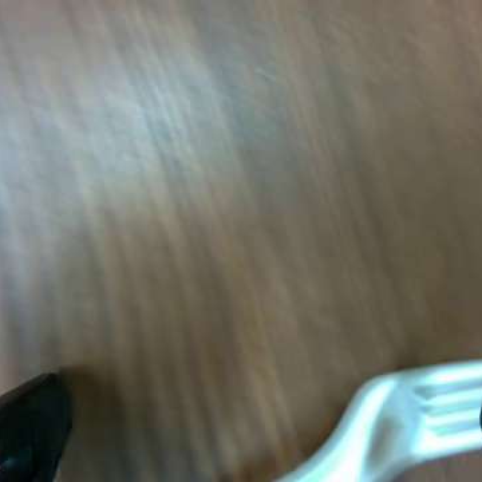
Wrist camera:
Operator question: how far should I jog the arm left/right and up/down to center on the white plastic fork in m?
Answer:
Right: 0.037m / down: 0.025m
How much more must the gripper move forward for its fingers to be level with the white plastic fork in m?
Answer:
0.013m
